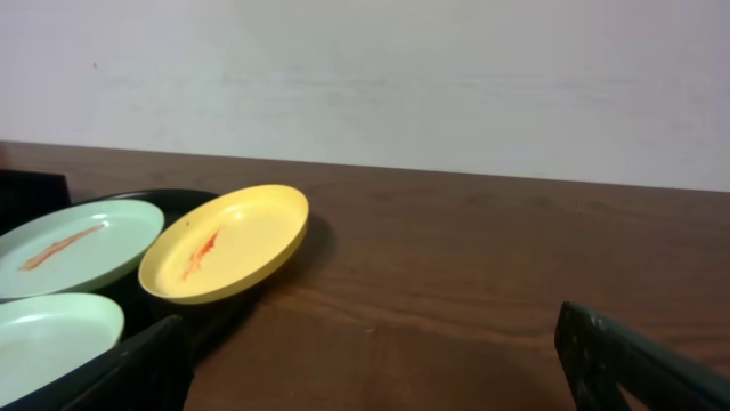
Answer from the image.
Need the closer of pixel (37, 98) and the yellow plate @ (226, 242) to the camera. the yellow plate @ (226, 242)
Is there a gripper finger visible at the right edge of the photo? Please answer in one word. Yes
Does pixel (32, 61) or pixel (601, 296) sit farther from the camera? pixel (32, 61)
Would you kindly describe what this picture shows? A wrist or gripper camera view shows a few plates, some with reddish smears, on the left of a brown wood-look table, with dark gripper fingers at the lower edges and a plain wall behind.
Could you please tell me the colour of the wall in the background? White or pale grey
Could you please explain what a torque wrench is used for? A torque wrench is used to tighten a bolt or nut to a specific torque.
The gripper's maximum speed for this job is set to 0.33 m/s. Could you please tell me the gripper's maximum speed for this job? The gripper's maximum speed for this job is 0.33 m/s.
